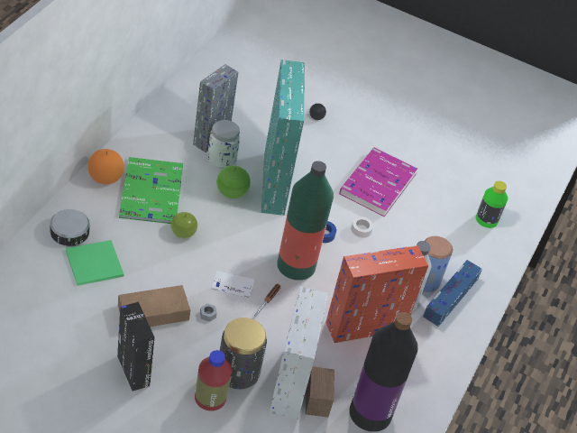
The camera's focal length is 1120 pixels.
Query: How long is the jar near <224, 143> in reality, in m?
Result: about 0.11 m
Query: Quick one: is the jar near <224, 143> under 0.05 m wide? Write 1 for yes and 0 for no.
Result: 0
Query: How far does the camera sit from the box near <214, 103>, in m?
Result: about 2.61 m
